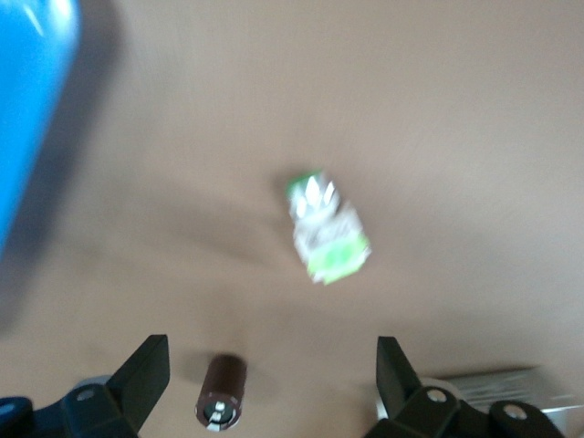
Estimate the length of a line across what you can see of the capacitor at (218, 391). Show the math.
True size ≈ 2.7 cm
Edges: (202, 388), (242, 397)
Size in pixels = √((242 - 202)² + (397 - 388)²) = 41 px
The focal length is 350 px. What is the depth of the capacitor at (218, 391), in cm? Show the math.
Distance from the camera = focal length · true size / size in pixels = 350 · 2.7 / 41 = 23.0 cm
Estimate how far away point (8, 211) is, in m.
0.200
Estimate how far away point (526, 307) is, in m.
0.248
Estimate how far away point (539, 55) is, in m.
0.202
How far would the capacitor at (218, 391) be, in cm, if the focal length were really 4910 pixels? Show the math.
Distance from the camera = focal length · true size / size in pixels = 4910 · 2.7 / 41 = 323.3 cm
